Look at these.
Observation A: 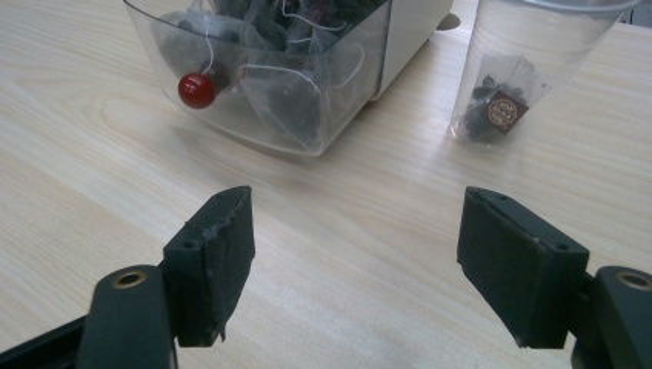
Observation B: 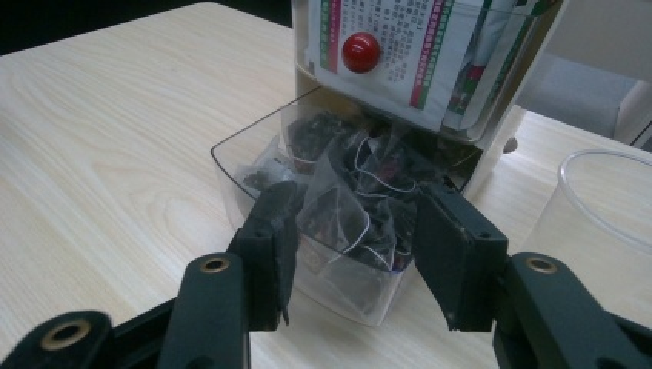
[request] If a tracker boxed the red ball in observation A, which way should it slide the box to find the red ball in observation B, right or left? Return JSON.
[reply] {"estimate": "right"}
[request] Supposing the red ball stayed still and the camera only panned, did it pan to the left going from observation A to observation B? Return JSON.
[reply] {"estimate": "yes"}
